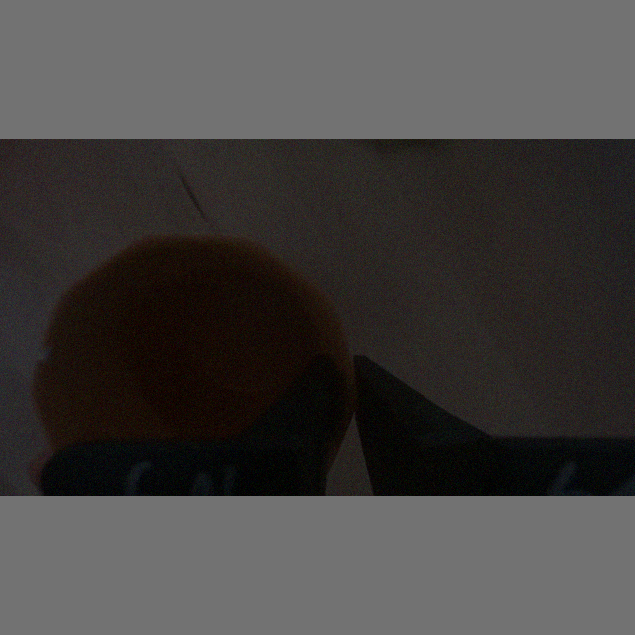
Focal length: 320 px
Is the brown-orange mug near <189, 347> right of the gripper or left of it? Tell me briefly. Hmm, left.
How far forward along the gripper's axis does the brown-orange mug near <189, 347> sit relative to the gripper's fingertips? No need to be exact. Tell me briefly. Something like 2 in.
